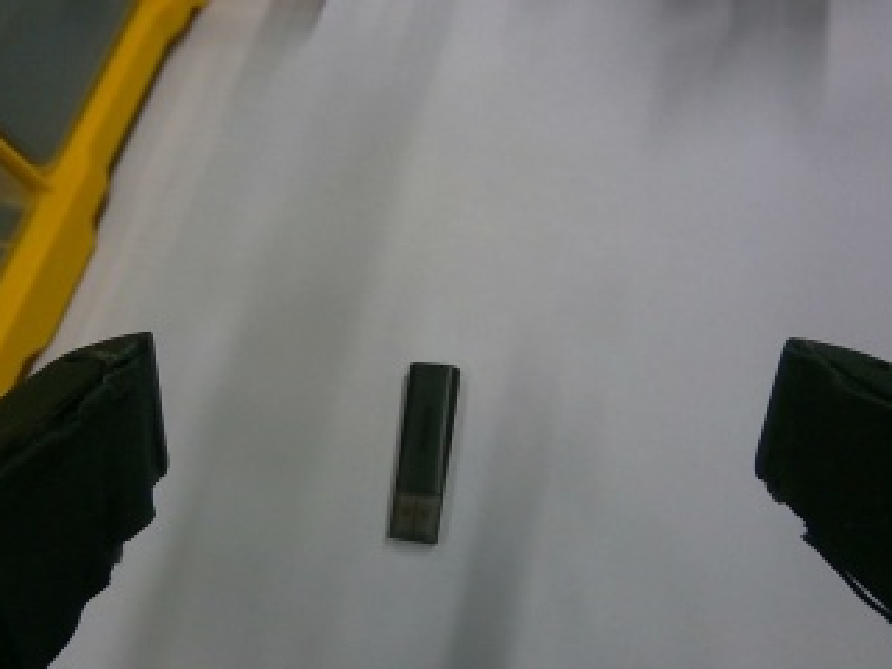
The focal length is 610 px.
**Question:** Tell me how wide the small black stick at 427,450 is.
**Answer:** Just about 16 millimeters.

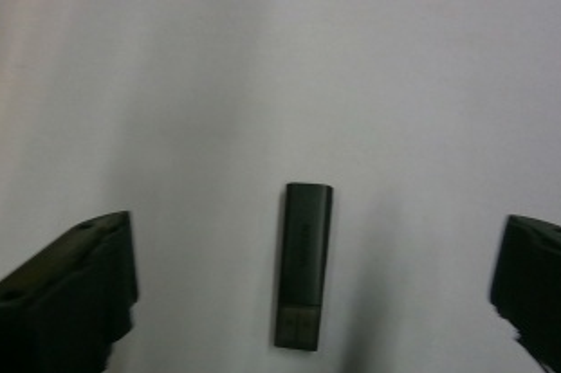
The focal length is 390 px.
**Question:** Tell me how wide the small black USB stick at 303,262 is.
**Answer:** Just about 17 millimeters.

